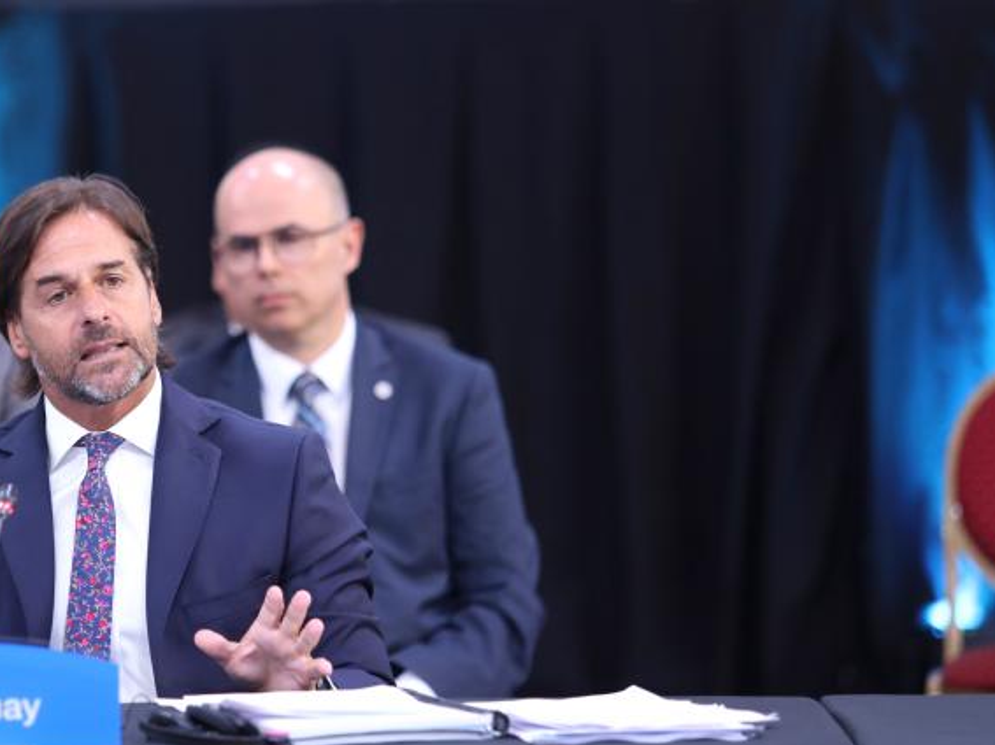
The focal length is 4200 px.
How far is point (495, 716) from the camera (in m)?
4.809
